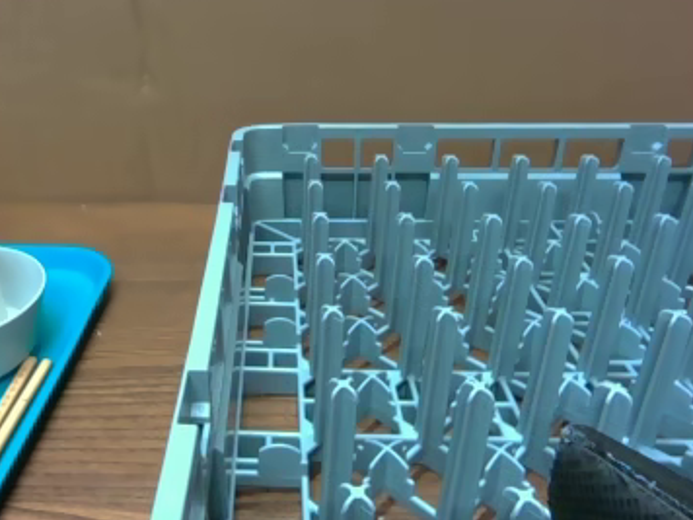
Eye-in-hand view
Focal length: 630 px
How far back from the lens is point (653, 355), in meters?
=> ~0.327 meters
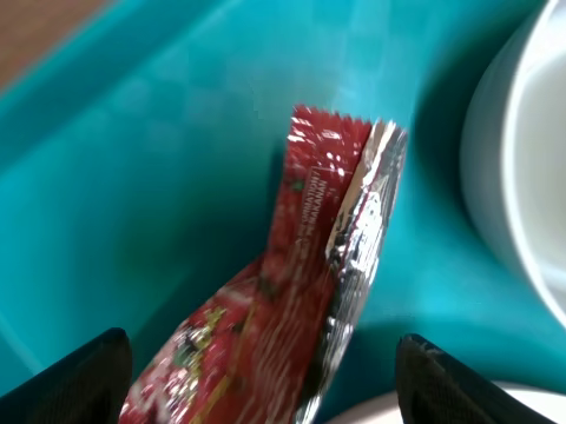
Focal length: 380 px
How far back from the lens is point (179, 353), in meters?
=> ~0.126 meters
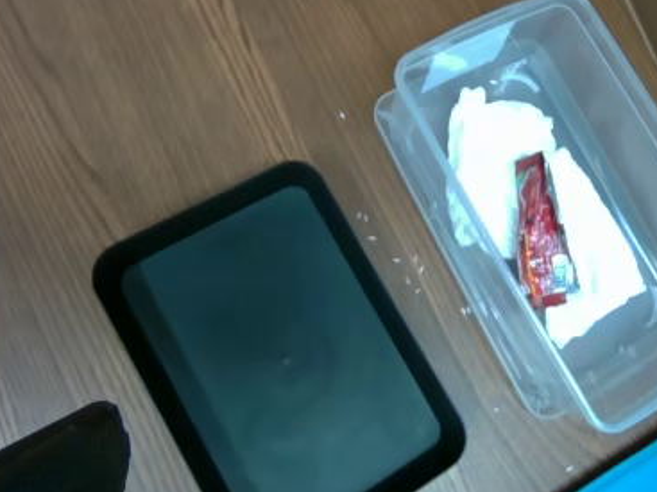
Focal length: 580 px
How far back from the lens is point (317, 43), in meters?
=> ~0.533 meters
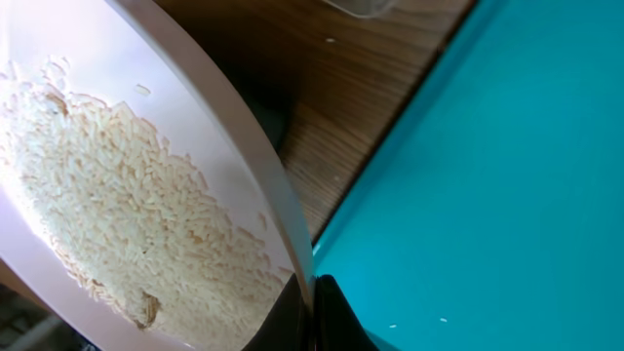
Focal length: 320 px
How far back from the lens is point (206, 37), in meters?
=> ~0.259 meters
